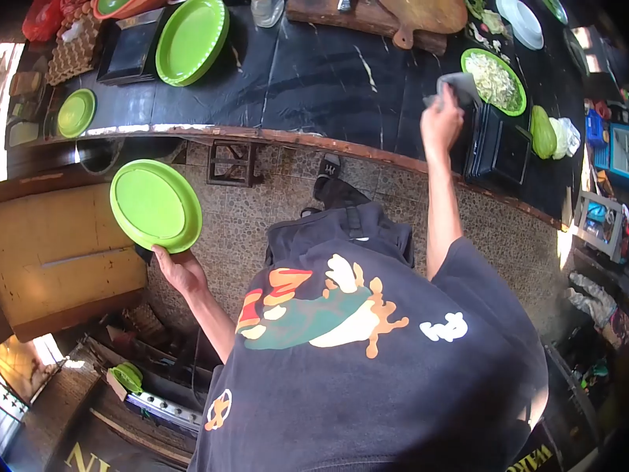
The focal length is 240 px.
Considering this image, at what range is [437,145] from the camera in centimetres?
36.0

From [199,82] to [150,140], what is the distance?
114.1cm

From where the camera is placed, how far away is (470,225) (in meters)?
1.391

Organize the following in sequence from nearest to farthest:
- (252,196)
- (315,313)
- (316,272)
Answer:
(315,313) → (316,272) → (252,196)

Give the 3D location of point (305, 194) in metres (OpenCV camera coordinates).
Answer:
(-0.049, -0.233, 1.347)

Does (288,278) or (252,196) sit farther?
(252,196)

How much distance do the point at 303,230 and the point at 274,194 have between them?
36.21 inches

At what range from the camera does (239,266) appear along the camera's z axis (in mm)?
1501

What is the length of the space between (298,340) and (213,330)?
0.245 metres

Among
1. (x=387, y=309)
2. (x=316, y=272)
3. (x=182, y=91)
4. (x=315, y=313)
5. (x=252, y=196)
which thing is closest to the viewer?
(x=387, y=309)

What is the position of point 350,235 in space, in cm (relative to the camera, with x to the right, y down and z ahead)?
(6.4, -0.1, 43.0)

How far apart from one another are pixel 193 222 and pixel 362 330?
13.75 inches

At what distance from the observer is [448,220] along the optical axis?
14.34 inches

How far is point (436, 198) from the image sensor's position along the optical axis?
14.93 inches

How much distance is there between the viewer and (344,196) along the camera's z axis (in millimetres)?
610

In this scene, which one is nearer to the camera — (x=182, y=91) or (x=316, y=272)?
(x=316, y=272)

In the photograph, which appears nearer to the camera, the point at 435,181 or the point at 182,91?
the point at 435,181

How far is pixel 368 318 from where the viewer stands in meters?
0.236

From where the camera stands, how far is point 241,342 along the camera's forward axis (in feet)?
0.929

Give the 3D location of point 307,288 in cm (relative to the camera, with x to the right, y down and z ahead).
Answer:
(-1.0, 7.1, 32.6)

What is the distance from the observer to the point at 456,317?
203mm

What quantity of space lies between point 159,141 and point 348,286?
1.511 meters

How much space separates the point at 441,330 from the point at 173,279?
422 millimetres
